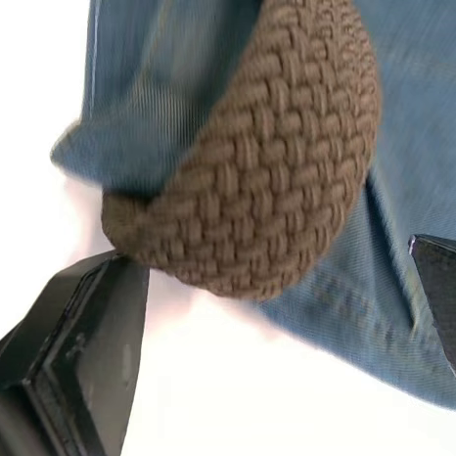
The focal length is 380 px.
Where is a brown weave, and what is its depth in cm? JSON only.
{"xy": [258, 201], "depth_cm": 6.9}
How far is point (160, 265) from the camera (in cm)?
7.5
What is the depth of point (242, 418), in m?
0.124
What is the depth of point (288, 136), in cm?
7.0
